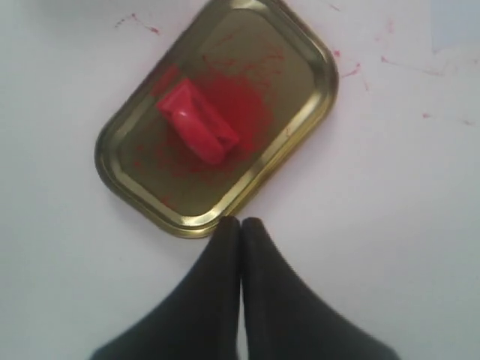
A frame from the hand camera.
Q1. Before grasping the gold tin lid near [247, 52], what lateral and vertical alignment move is needed? Give it in inches. Use signs: + is right and up.
A1. [0.3, 2.3]

Q2. From the wrist cam's point of view, where is the white paper near [455, 18] relative to the gripper's aim, horizontally and vertically? Give it in inches. Use signs: + is right and up.
A2. [5.1, 3.0]

